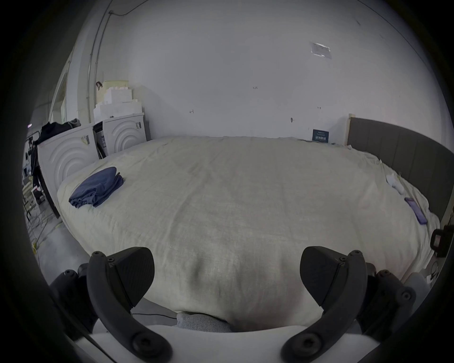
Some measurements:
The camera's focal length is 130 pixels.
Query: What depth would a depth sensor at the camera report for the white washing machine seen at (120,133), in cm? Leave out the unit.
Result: 97.1
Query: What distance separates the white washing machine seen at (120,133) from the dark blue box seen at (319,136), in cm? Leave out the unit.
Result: 190.3
